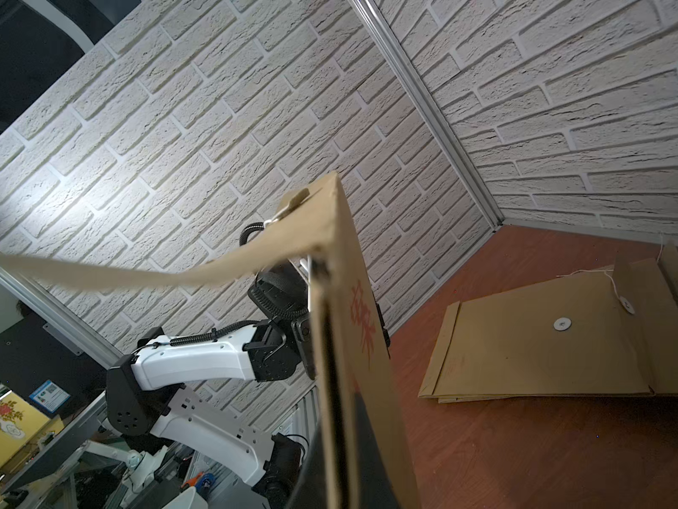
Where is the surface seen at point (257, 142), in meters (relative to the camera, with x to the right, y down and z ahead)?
(-0.206, -0.265, 0.725)

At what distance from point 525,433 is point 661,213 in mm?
398

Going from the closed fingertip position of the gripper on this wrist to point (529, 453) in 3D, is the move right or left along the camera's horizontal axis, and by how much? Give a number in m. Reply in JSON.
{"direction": "right", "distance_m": 0.253}

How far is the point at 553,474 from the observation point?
0.35 meters

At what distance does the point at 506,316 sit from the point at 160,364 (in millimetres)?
598

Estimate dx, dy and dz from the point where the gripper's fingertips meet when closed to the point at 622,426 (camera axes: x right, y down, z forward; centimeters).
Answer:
(33.4, 14.2, 23.6)

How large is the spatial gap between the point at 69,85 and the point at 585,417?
1.11m

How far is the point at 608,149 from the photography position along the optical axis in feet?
1.48

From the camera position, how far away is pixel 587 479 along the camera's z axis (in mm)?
324

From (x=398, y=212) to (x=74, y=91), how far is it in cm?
81.4

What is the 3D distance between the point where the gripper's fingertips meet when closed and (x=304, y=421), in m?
0.77

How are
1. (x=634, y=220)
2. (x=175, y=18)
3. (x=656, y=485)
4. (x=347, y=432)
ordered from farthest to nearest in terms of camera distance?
(x=175, y=18)
(x=634, y=220)
(x=656, y=485)
(x=347, y=432)

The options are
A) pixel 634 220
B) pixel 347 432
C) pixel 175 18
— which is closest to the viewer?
pixel 347 432

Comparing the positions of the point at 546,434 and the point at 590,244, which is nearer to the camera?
the point at 546,434

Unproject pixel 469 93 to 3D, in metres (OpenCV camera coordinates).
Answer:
(0.297, -0.341, 0.633)

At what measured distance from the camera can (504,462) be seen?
39.3 centimetres

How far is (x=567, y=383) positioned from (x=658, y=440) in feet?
0.28

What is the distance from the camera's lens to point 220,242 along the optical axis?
0.75m

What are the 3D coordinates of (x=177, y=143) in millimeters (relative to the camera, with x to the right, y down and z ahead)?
(-390, -251, 699)

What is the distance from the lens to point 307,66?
0.71 meters

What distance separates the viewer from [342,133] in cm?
75.3

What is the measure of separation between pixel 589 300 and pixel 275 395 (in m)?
0.76

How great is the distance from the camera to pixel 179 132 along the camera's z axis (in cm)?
69.7

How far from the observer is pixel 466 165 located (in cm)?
79.4

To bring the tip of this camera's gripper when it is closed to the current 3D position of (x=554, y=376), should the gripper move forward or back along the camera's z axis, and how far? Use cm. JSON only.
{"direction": "forward", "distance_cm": 29.5}

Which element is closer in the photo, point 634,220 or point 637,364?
point 637,364

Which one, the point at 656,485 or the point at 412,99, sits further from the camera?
the point at 412,99
